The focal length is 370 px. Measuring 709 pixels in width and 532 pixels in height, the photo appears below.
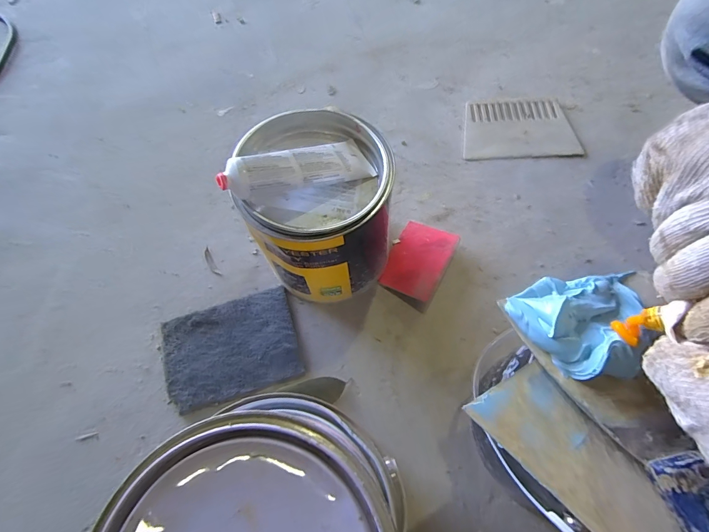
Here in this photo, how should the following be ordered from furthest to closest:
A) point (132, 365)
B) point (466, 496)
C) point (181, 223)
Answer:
point (181, 223) > point (132, 365) > point (466, 496)

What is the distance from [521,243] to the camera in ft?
1.549

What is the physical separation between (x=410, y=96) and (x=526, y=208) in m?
0.257

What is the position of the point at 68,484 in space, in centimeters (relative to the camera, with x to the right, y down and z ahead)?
(-29.3, 22.4, 38.0)

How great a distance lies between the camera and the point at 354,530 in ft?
0.527

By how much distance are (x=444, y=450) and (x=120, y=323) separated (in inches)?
15.66

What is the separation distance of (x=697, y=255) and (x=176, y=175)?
57.7 cm

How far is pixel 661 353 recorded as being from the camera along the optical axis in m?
0.185

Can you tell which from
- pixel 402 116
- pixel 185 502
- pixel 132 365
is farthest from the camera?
pixel 402 116

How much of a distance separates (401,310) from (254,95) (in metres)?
0.435

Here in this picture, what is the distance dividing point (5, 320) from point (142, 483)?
0.443m

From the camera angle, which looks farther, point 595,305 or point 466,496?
point 466,496

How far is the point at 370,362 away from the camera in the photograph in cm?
41.8

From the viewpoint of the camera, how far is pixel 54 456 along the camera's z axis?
0.391 m

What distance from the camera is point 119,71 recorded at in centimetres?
62.8

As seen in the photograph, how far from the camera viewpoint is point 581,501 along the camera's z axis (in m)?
0.219

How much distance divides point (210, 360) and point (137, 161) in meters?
0.340

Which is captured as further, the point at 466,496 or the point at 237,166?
the point at 466,496

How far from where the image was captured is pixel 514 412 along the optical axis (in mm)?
241

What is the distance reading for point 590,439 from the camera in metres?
0.236

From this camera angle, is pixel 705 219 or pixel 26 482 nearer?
pixel 705 219

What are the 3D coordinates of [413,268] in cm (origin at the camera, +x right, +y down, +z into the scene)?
(7.2, 0.3, 45.2)

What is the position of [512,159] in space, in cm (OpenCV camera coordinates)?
(22.7, -15.3, 53.2)
